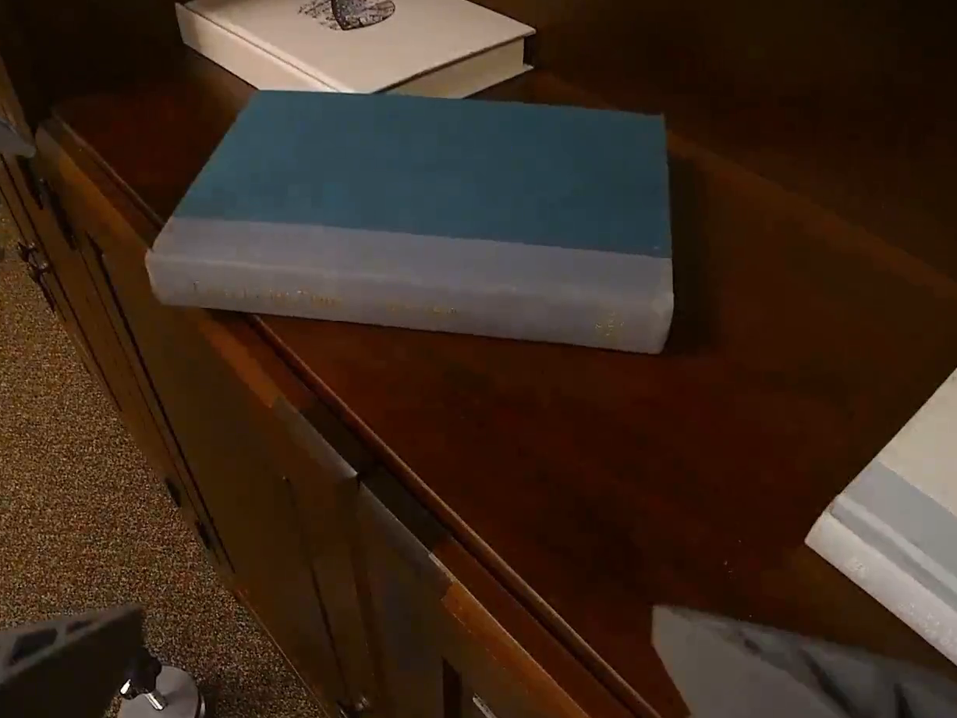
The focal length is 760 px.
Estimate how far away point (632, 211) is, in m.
0.351
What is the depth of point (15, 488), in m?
1.277
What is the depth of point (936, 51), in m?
0.308
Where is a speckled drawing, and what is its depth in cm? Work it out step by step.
Pixel: (345, 9)
Edge pixels: (300, 13), (395, 9)
Span in the image = sqrt((395 - 300)^2 + (13 - 9)^2) = 95 px
Physical span ≈ 6.9 cm
Depth = focal length * physical span / span in the image = 760 * 6.9 / 95 = 55.2 cm
